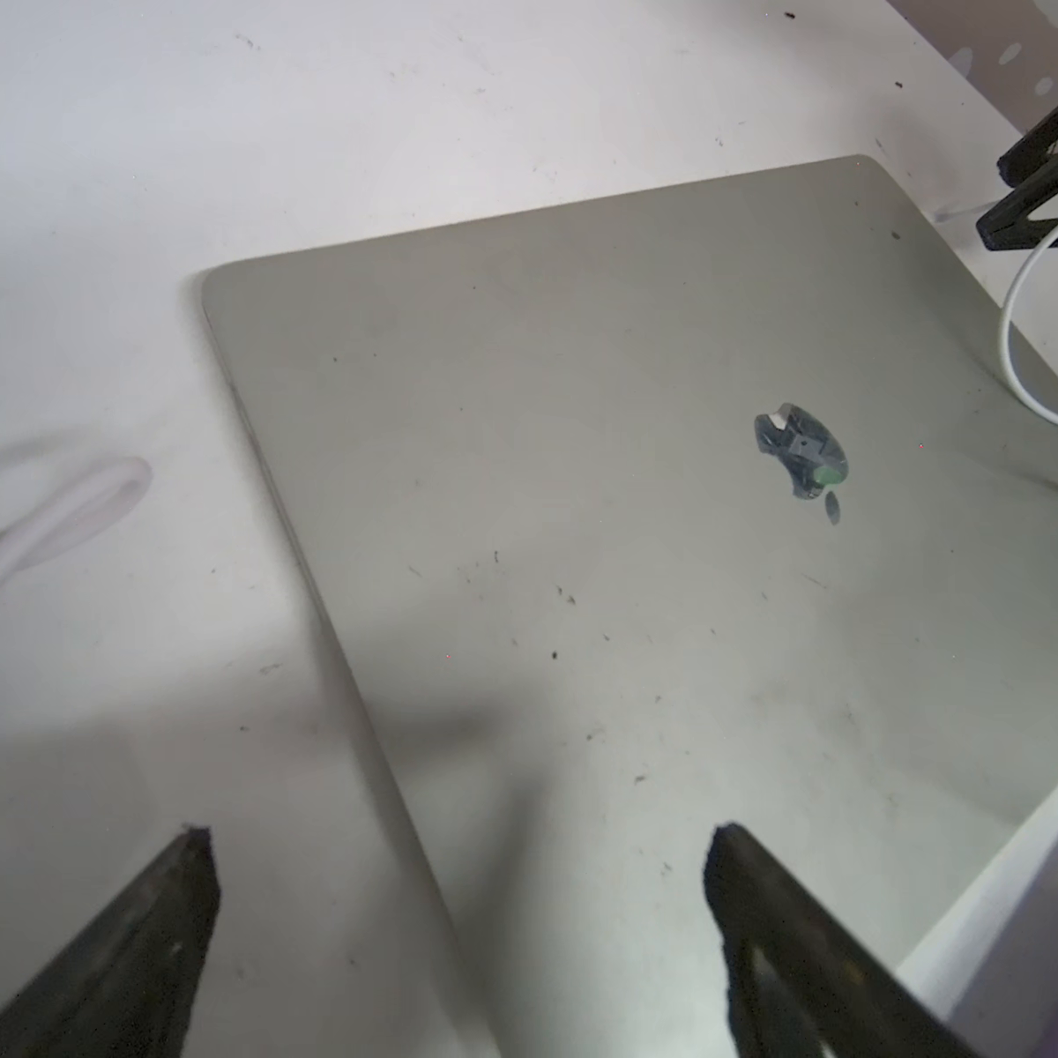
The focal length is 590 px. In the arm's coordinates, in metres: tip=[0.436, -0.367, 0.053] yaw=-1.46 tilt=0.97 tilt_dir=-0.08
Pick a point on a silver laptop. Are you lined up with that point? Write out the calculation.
Silver laptop: pixel (566, 409)
Where the gripper would land if lowered vertically: (421, 852)
Gap right in the picture ≈ 0.039 m
Gap up in the picture ≈ 0.102 m
Picture right, in the arm's axes = (cos(yaw), sin(yaw)) = (cos(-1.46), sin(-1.46)) = (0.111, -0.994)
Picture up, in the arm's axes = (-sin(yaw), cos(yaw)) = (0.994, 0.111)
Move = gap right · picture right + gap up · picture up = 0.039 · (0.111, -0.994) + 0.102 · (0.994, 0.111) = (0.106, -0.027) m
Goal = tip + move = (0.436, -0.367) + (0.106, -0.027) = (0.542, -0.394) m
Length of the move = √(0.106² + (-0.027)²) = 0.109 m
Lined up (within 0.02 m)? 0.109 ≥ 0.02, so no
